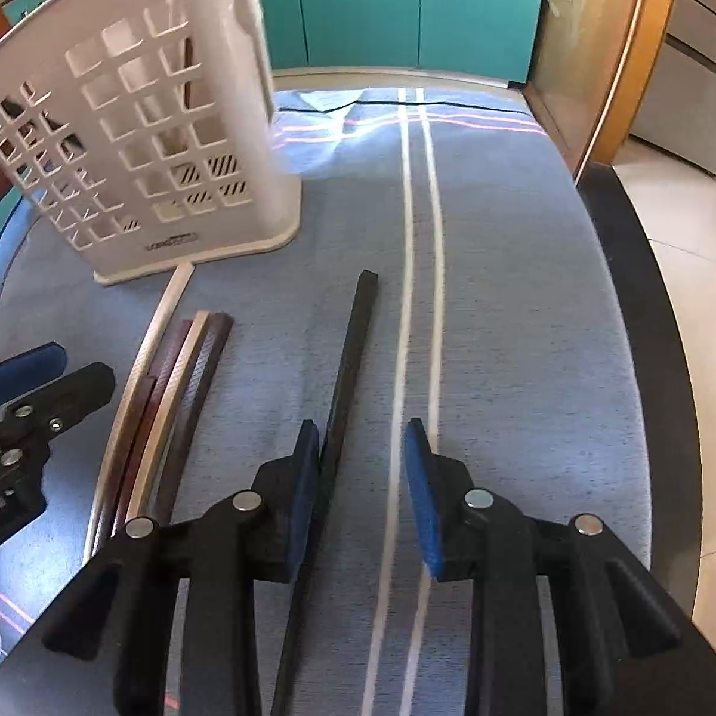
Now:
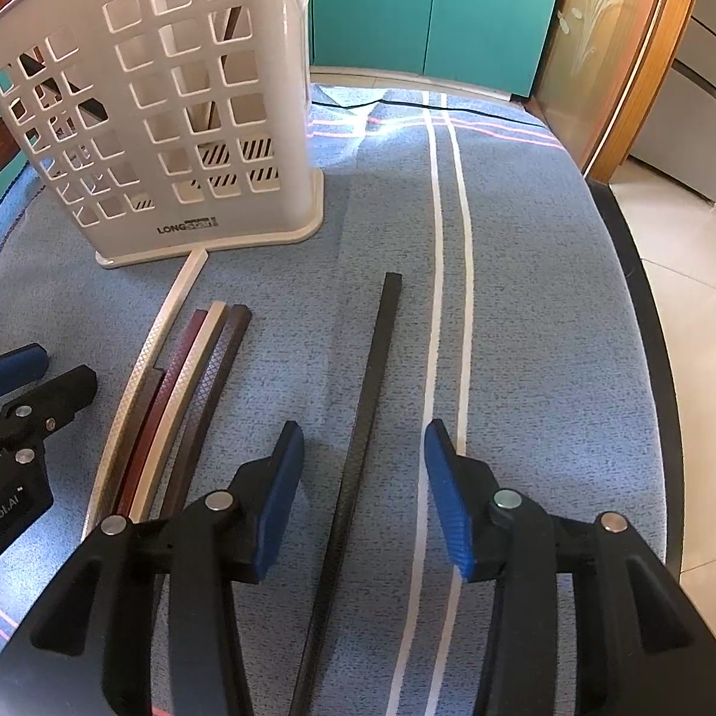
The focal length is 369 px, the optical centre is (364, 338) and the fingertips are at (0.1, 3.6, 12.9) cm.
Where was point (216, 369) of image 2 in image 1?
[200, 374]
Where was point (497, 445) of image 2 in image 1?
[470, 437]
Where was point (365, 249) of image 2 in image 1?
[340, 250]
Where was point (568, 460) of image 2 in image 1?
[543, 451]
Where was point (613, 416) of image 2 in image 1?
[591, 405]
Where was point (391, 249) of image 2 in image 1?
[366, 249]
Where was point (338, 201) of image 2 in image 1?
[315, 206]
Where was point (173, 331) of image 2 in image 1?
[164, 341]
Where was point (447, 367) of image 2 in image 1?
[418, 361]
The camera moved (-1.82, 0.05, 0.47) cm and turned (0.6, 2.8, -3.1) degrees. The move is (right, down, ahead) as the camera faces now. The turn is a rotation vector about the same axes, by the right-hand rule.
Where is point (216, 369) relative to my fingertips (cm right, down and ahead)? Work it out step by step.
Match in image 1: (200, 374)
Lens distortion: too large to triangulate
Estimated depth ≈ 13.2 cm
Right of the camera ≈ -5.7 cm
Down from the camera ≈ 1.2 cm
Offset = (right, down, depth) - fingertips = (-5.7, 1.2, 13.2) - (0.1, 3.6, 12.9) = (-5.8, -2.4, 0.3) cm
Between the fingers? no
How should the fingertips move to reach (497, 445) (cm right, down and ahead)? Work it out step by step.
Match in image 1: (470, 437)
Lens distortion: too large to triangulate
Estimated depth ≈ 12.1 cm
Right of the camera ≈ 4.7 cm
Down from the camera ≈ 3.8 cm
Offset = (right, down, depth) - fingertips = (4.7, 3.8, 12.1) - (0.1, 3.6, 12.9) = (4.6, 0.2, -0.8) cm
Between the fingers? maybe
